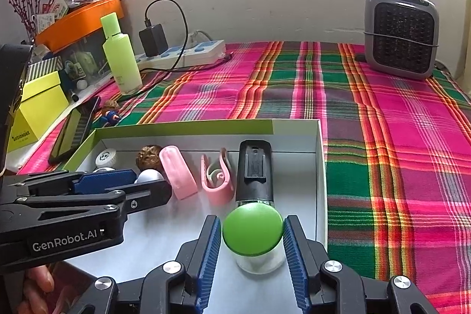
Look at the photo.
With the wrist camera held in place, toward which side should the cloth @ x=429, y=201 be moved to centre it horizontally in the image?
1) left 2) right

1

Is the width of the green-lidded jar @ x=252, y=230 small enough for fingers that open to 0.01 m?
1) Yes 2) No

2

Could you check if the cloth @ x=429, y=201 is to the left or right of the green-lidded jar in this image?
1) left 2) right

2

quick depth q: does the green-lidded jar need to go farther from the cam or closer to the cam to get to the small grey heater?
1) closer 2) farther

2

